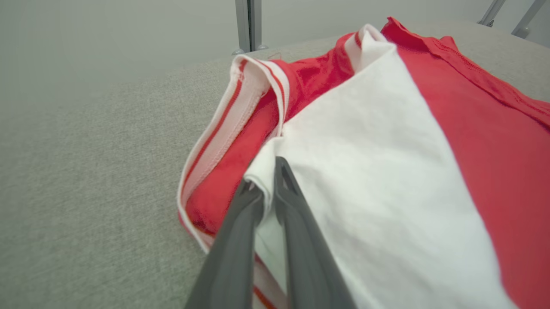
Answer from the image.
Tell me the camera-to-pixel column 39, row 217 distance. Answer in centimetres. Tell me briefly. The camera is 11.5 cm from pixel column 39, row 217.
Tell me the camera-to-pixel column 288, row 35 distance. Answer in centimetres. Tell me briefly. The camera is 56.9 cm from pixel column 288, row 35.
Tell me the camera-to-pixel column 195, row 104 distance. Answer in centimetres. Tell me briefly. The camera is 18.6 cm from pixel column 195, row 104.
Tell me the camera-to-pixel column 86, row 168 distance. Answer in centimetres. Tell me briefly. The camera is 13.8 cm from pixel column 86, row 168.
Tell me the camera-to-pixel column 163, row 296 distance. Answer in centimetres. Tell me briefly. The camera is 9.1 cm from pixel column 163, row 296.
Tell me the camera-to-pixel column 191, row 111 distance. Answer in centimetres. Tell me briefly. The camera is 17.8 cm from pixel column 191, row 111.
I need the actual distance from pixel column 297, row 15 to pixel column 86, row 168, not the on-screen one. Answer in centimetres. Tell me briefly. Approximately 57.1 cm.
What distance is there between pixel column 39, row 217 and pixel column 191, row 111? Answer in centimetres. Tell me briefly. ~11.7 cm
